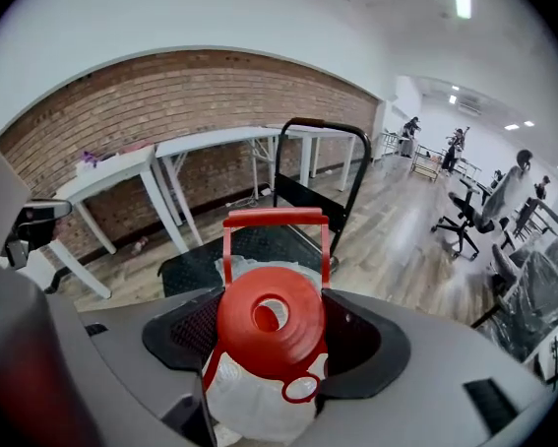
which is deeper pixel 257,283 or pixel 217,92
pixel 217,92

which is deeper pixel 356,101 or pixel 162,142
pixel 356,101

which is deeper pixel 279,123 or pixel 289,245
pixel 279,123

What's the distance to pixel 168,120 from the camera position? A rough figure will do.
about 32 inches

